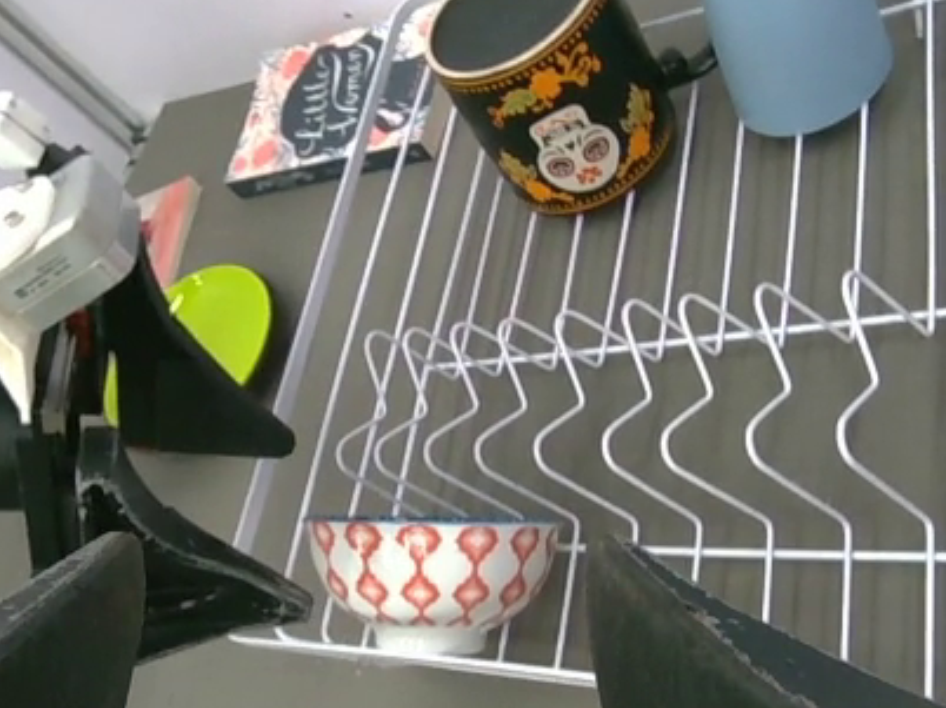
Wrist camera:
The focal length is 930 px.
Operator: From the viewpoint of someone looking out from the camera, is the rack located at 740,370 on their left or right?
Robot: right
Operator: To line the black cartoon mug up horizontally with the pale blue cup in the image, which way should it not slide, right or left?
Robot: left
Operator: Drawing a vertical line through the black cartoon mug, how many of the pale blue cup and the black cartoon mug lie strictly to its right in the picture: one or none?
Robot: one
